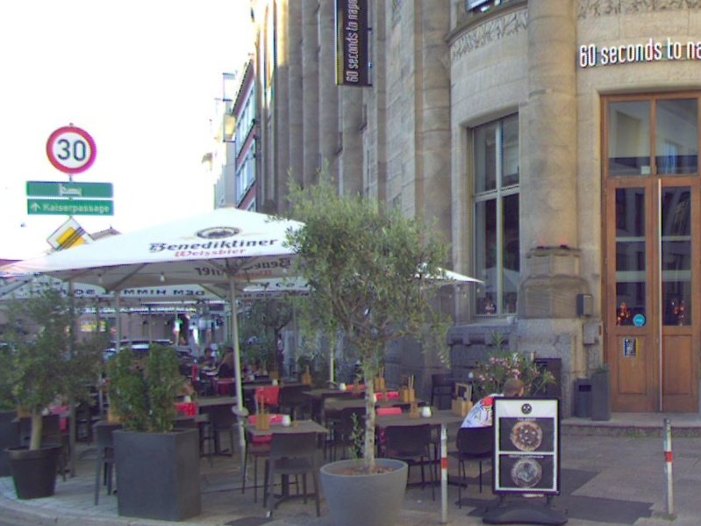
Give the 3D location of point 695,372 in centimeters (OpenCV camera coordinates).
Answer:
(558, 169, 1340)

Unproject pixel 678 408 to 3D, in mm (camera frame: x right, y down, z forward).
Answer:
(5321, 2248, 13426)

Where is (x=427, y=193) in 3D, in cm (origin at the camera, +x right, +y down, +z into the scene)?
(154, -130, 1703)

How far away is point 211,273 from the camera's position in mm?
11847

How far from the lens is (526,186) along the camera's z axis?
14.8 m

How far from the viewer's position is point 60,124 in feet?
37.4

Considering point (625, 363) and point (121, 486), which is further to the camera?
point (625, 363)

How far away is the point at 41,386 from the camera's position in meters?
9.94

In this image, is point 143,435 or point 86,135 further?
point 86,135

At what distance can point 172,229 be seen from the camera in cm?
941

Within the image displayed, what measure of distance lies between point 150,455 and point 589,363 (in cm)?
792

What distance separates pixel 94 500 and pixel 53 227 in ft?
11.6

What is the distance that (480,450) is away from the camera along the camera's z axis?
8.50 metres

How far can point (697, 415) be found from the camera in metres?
12.5

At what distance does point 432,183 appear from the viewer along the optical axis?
1697cm

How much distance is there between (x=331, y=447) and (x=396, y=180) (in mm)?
8596

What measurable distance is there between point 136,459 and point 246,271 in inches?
154

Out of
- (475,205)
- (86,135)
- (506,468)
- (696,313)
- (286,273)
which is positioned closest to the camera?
(286,273)

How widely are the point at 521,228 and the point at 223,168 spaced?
59.2m

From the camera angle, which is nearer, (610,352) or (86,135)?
(86,135)

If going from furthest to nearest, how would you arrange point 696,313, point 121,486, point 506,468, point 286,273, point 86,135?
point 696,313 → point 86,135 → point 121,486 → point 506,468 → point 286,273

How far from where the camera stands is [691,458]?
1009 centimetres

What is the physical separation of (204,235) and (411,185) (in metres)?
8.89
